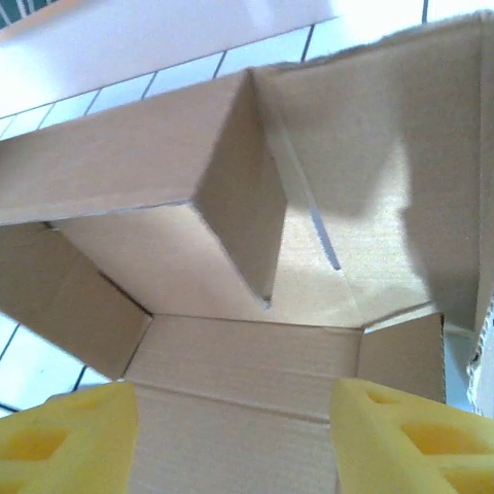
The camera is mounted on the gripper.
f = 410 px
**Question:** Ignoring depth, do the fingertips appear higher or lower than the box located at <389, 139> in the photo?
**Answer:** lower

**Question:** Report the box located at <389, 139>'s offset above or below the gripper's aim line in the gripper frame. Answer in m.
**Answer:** up 0.049

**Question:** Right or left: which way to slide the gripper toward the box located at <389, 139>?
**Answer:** right

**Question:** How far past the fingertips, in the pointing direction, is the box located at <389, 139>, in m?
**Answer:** 0.049

